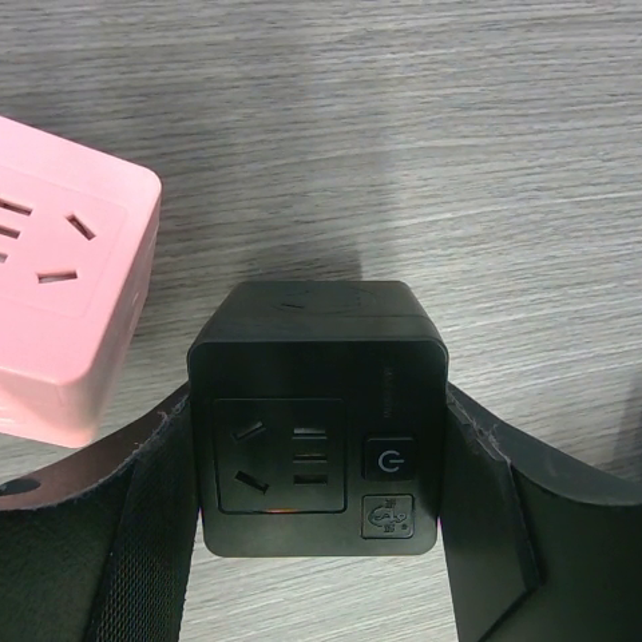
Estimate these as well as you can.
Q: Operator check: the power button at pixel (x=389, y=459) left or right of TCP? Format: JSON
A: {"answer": "right"}
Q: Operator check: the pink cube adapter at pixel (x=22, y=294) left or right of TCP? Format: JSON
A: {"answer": "left"}
